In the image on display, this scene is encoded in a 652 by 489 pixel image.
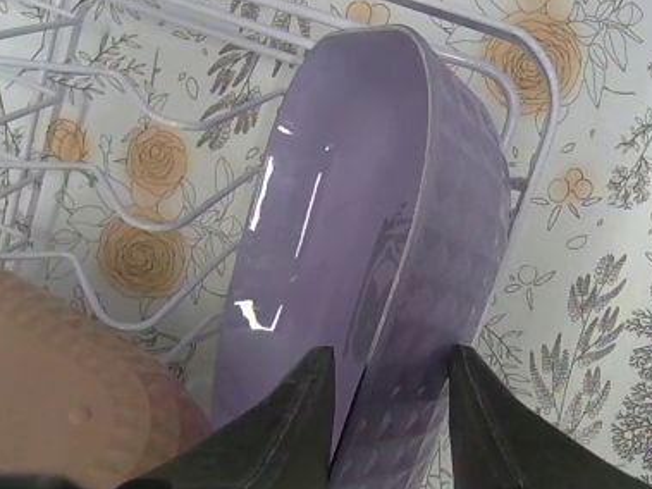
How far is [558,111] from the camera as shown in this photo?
10.37 inches

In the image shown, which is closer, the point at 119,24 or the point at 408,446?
the point at 408,446

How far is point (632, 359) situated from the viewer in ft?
0.89

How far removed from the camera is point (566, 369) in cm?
27.5

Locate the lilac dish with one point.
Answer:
(367, 186)

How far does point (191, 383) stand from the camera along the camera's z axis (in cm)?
30.4

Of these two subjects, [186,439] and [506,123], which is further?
[506,123]

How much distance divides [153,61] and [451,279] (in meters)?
0.19

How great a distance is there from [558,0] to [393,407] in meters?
0.19

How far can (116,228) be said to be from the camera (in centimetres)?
30.2

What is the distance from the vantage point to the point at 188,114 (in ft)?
0.96

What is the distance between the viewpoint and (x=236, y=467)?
0.08 metres

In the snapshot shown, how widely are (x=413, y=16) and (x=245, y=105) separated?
0.08 meters

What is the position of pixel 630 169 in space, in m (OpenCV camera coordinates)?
(0.123, -0.030, 0.263)

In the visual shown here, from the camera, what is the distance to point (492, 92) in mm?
269

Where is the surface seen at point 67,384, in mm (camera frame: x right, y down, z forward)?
(-67, 37, 183)

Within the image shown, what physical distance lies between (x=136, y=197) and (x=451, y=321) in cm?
18.7

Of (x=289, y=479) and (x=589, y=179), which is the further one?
(x=589, y=179)
